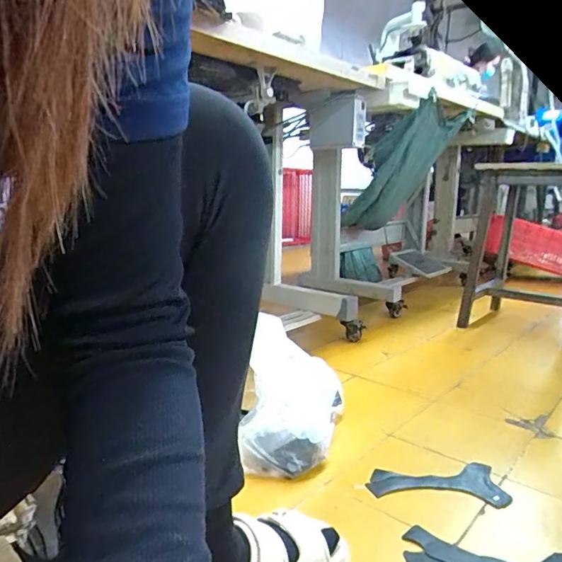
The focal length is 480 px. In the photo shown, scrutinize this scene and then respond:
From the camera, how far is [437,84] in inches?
62.31

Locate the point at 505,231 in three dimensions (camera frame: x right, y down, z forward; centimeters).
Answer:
(79.0, -17.3, 168.6)

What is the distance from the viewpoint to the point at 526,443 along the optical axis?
2.653ft

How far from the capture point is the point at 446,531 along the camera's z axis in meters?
0.641

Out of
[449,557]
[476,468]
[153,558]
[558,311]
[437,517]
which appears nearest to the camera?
[153,558]

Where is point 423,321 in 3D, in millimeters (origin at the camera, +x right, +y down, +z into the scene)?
(432, 123, 1452)

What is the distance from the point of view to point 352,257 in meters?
1.911

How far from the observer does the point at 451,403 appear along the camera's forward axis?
40.42 inches

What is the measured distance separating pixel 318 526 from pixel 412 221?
5.640 feet

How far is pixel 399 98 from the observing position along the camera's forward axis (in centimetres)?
134.5

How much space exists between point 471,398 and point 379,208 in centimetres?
83.5

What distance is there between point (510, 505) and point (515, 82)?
203.7cm

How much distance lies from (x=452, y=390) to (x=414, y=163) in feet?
2.798

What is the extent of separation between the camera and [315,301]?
4.582ft

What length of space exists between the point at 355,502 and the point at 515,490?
0.795 ft

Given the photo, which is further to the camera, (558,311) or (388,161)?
(388,161)

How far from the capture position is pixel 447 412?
3.267ft

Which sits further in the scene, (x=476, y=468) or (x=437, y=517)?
(x=476, y=468)

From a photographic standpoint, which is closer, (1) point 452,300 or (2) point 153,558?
(2) point 153,558

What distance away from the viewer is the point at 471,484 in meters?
0.713

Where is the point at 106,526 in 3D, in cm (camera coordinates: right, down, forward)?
(-7.5, 10.5, 20.6)

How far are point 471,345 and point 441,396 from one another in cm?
23.3

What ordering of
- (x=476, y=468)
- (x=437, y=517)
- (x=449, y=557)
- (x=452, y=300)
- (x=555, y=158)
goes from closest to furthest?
1. (x=449, y=557)
2. (x=437, y=517)
3. (x=476, y=468)
4. (x=452, y=300)
5. (x=555, y=158)
